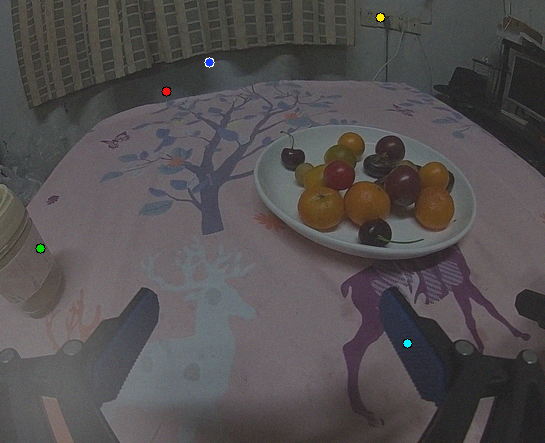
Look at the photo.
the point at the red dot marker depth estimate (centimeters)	96.3
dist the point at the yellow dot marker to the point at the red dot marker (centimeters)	99.8
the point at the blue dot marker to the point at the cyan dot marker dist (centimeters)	112.2
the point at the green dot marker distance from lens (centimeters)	18.5
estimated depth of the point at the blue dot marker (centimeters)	92.9
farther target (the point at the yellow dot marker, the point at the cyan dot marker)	point at the yellow dot marker
